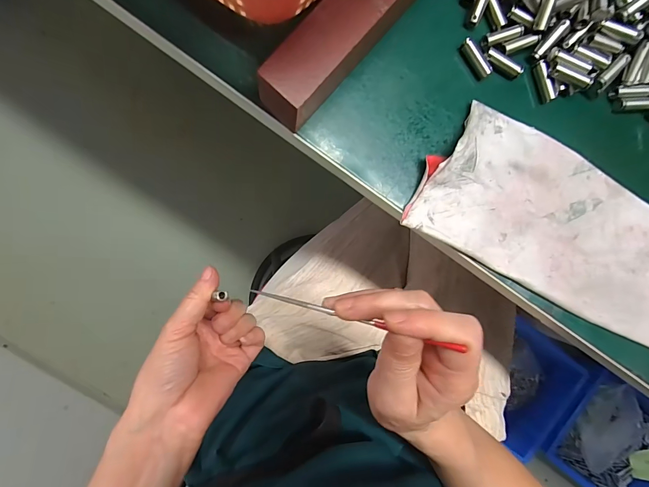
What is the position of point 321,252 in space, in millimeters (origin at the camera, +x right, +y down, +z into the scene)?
(-3, 10, 407)

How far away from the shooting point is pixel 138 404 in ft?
0.704

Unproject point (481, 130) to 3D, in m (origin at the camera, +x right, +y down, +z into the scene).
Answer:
(0.090, -0.065, 0.196)

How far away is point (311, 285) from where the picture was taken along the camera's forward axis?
386mm

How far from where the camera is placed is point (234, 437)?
0.302 meters

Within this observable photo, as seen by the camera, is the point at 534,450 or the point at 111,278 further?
the point at 111,278

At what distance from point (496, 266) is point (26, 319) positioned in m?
1.199

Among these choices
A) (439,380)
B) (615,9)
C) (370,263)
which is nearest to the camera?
(439,380)

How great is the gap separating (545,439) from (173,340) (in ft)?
3.635

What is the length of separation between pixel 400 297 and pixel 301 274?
22.4 cm

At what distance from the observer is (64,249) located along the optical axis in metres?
1.004

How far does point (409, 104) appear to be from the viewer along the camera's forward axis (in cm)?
20.6

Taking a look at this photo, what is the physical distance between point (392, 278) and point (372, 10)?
28.0 centimetres

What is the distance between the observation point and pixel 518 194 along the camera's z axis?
0.208 metres

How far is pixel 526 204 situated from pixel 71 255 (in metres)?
1.186

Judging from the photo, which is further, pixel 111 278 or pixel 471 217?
pixel 111 278

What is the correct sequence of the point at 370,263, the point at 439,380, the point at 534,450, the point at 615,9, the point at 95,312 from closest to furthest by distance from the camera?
the point at 439,380 < the point at 615,9 < the point at 370,263 < the point at 534,450 < the point at 95,312

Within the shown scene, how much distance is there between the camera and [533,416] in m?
0.964

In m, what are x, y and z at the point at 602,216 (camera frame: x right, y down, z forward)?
(0.172, -0.016, 0.213)

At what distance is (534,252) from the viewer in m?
0.207

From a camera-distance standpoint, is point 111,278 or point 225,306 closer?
point 225,306

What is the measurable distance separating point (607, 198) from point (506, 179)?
68 mm

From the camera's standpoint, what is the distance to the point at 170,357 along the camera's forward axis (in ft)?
0.735
